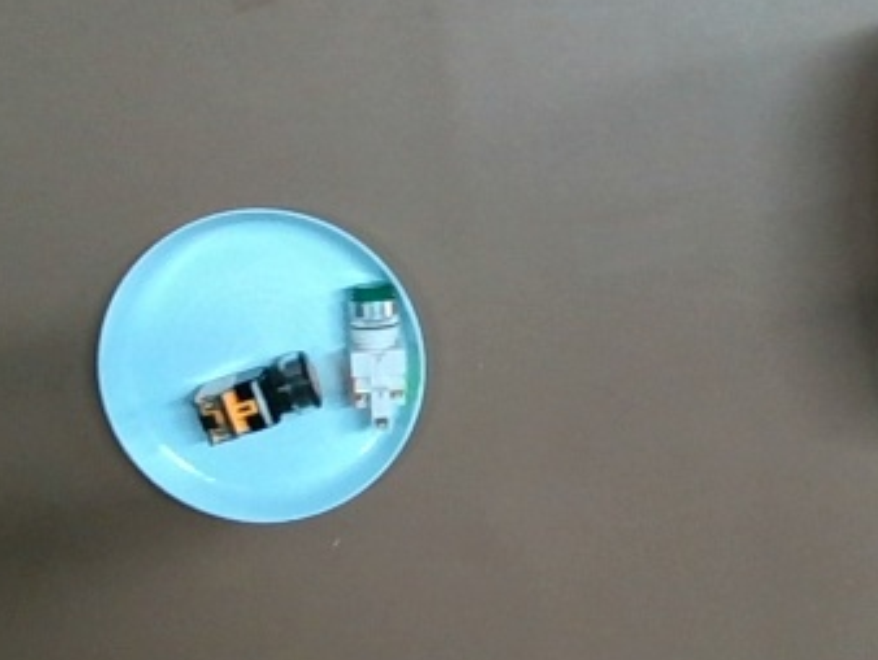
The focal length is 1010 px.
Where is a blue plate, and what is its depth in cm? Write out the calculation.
Position in the image: (237, 289)
Endpoints: (100, 365), (424, 365)
Size in pixels = 424 - 100 = 324 px
Physical size ≈ 18.6 cm
Distance = focal length · physical size / size in pixels = 1010 · 18.6 / 324 = 58.0 cm
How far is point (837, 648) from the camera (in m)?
0.658
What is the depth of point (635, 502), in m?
0.627
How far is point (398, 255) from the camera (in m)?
0.584
